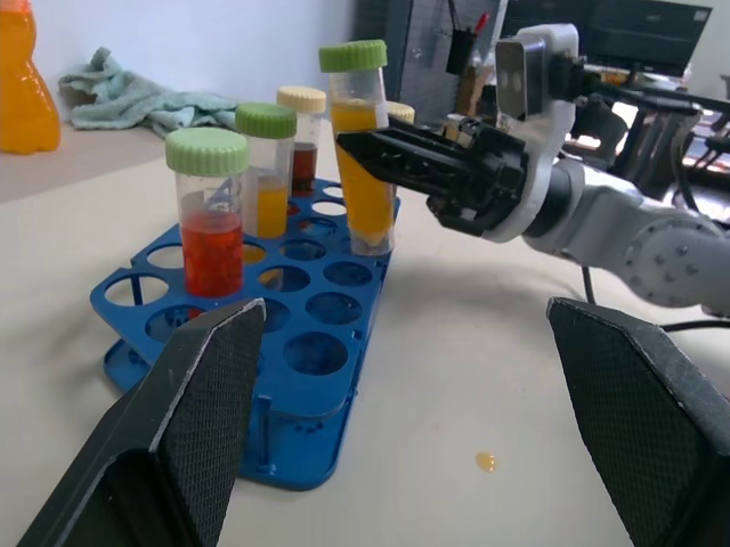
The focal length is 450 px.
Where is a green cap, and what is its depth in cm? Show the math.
Position in the image: (196, 150)
Opposite edges: (165, 152), (248, 152)
Span in the image = 248 - 165 = 83 px
Physical span: about 3.3 cm
Depth = focal length * physical span / span in the image = 450 * 3.3 / 83 = 17.9 cm
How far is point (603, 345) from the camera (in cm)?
7.9
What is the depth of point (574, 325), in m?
0.09
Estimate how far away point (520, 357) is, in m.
0.28
